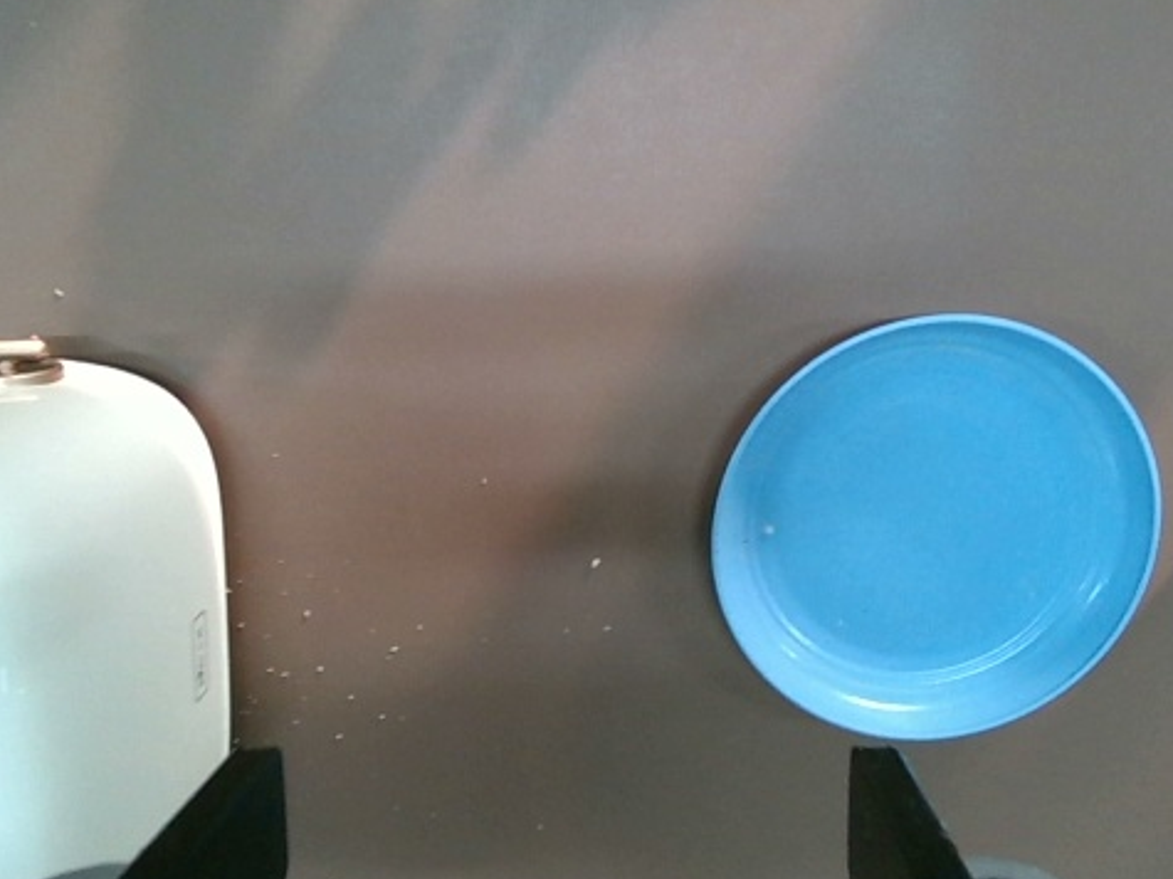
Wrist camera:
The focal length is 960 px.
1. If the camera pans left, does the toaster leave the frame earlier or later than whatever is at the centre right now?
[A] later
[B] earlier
[A]
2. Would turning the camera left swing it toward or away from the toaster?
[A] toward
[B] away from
[A]
